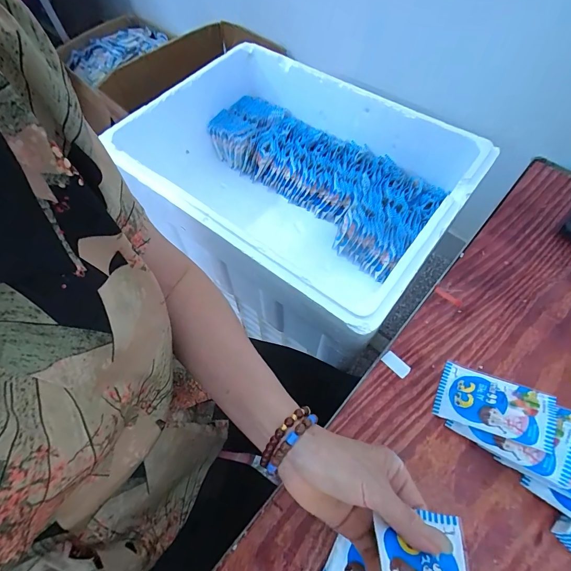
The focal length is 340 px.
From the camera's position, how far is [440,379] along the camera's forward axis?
0.40 metres

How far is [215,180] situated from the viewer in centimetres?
80.7

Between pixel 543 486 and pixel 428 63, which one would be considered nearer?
pixel 543 486

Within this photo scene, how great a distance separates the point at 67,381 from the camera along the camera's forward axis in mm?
214

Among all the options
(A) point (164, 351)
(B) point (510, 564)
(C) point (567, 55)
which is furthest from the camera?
(C) point (567, 55)

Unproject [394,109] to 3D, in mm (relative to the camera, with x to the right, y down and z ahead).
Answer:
(200, -325, 618)

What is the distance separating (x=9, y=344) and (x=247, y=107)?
739mm

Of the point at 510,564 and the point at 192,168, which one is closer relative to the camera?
the point at 510,564

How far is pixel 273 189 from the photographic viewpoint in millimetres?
791

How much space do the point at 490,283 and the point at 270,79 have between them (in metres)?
0.62

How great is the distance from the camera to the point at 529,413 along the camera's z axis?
1.141 ft

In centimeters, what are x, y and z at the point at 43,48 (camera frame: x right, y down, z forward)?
(-13.4, -13.1, 17.9)

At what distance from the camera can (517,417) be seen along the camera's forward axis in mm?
348

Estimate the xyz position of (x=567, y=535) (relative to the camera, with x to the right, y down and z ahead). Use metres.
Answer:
(0.258, 0.229, 0.321)

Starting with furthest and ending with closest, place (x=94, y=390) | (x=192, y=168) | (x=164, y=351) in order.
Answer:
(x=192, y=168), (x=164, y=351), (x=94, y=390)

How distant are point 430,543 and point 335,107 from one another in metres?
0.71

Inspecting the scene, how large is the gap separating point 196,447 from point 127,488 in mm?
93

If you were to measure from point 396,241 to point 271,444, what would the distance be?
1.441 ft

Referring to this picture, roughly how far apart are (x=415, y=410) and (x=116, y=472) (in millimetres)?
311

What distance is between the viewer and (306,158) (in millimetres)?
722

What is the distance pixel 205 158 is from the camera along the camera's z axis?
2.586 ft

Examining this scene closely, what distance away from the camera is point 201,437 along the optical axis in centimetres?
43.1
